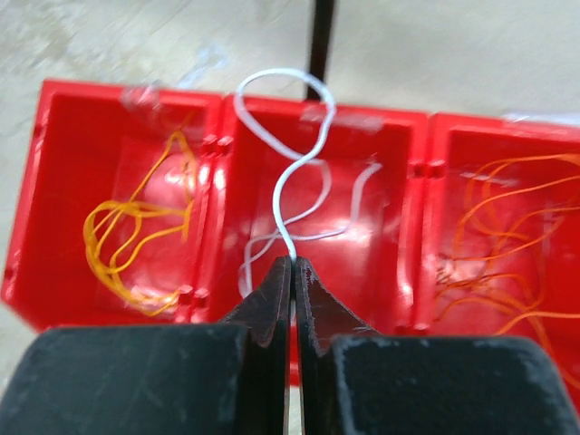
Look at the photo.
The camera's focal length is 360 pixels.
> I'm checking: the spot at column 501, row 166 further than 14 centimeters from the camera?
yes
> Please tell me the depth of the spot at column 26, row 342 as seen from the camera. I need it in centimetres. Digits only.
29.1
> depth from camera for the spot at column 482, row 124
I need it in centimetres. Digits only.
19.7
